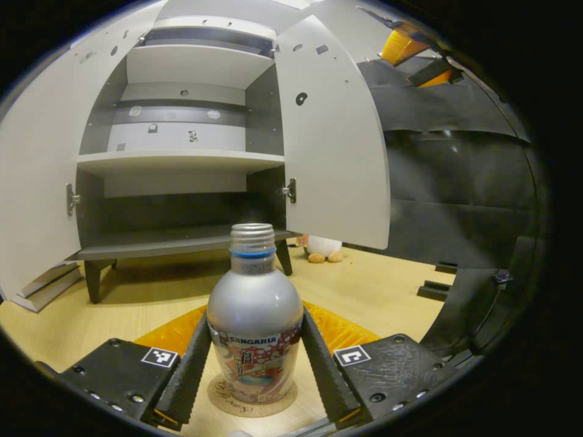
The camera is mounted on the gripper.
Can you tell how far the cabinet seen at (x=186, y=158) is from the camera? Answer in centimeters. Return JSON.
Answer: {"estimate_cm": 30.4}
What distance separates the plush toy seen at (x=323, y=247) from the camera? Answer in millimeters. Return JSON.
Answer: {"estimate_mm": 568}
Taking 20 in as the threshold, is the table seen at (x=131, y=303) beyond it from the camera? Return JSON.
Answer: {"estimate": false}
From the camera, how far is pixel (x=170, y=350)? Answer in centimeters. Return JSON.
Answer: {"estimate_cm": 6.6}
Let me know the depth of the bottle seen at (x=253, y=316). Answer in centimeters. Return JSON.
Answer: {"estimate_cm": 9.0}
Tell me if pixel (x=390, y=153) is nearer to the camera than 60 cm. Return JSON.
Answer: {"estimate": false}
